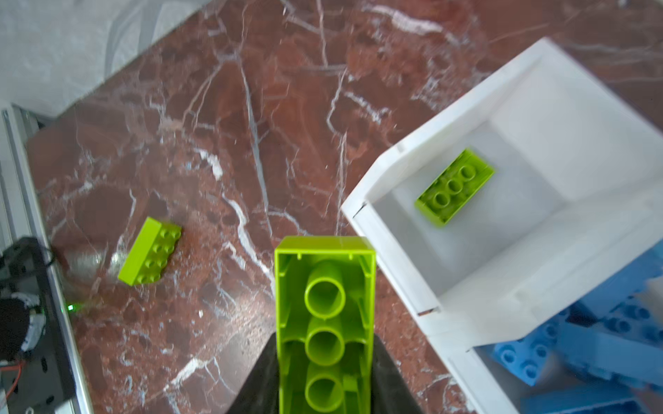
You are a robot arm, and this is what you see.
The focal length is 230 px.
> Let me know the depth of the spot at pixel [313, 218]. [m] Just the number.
0.250
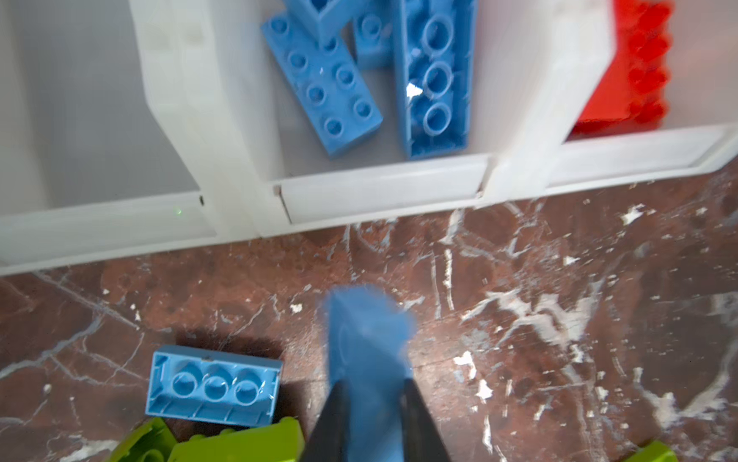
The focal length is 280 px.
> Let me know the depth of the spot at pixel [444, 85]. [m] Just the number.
0.130
